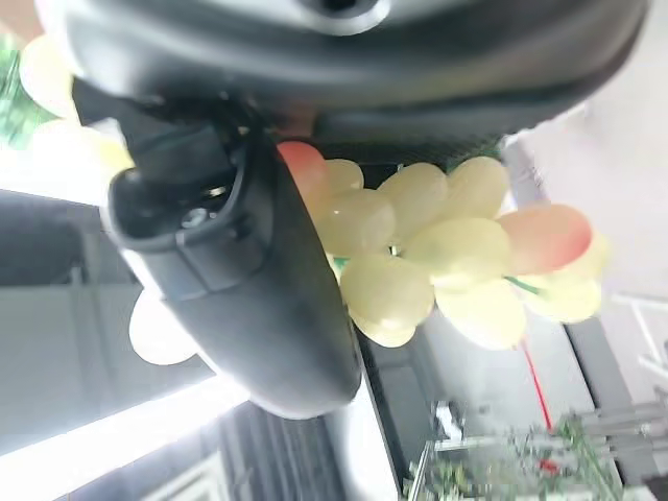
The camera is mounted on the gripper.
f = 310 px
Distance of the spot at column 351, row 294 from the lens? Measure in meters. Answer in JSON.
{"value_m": 0.092}
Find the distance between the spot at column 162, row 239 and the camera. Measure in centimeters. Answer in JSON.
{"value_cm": 4.9}
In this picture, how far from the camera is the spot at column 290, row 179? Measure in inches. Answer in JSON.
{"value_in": 2.4}
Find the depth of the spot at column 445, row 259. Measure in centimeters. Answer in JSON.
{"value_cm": 9.8}
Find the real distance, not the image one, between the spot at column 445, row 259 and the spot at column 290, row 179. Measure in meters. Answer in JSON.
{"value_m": 0.059}
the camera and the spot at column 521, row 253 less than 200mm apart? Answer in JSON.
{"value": true}
